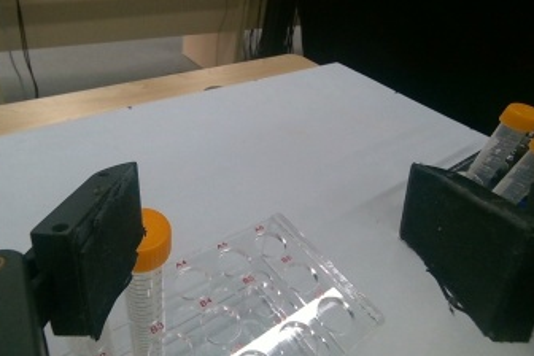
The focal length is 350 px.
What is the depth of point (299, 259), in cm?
18.1
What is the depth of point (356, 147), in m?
0.412
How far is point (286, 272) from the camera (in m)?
0.175
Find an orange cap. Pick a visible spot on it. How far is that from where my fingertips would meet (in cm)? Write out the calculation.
Where the fingertips would meet: pixel (267, 184), depth ≈ 11.2 cm
Orange cap: pixel (520, 118), depth ≈ 22.7 cm
Ahead = object depth − fingertip depth = 22.7 − 11.2 = 11.5 cm
Right of the fingertips ≈ 17.9 cm
Down from the fingertips ≈ -4.2 cm
Straight-line distance = √(ahead² + right² + down²) = √(11.5² + 17.9² + (-4.2)²) = 21.7 cm
